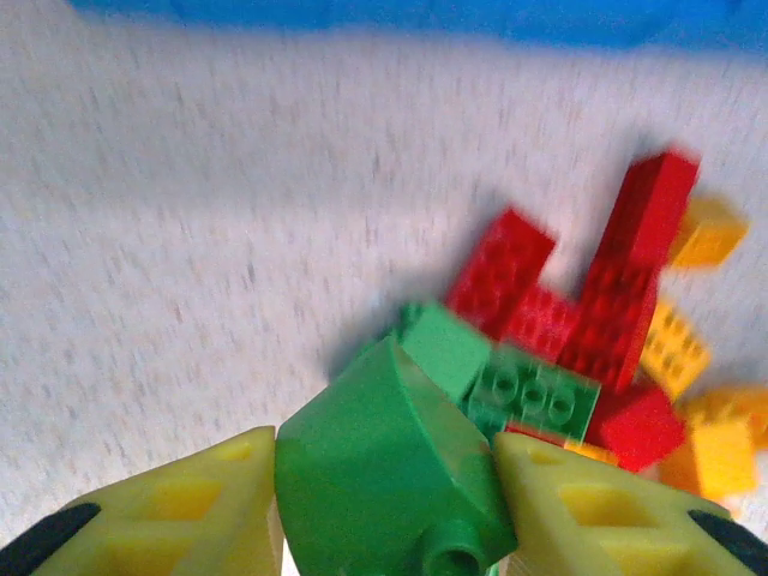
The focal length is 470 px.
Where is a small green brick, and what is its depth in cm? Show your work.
Location: (451, 353)
Edge pixels: (405, 306), (476, 376)
Apparent span = sqrt((476 - 405)^2 + (376 - 306)^2) = 100 px
Real span: about 4.6 cm
Depth = focal length * real span / apparent span = 470 * 4.6 / 100 = 21.6 cm
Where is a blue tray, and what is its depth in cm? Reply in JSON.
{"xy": [697, 24], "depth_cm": 22.0}
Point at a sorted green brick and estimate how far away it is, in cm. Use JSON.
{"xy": [543, 396], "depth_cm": 23.2}
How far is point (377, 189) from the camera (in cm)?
24.5
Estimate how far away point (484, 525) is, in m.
0.07
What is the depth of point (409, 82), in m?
0.25
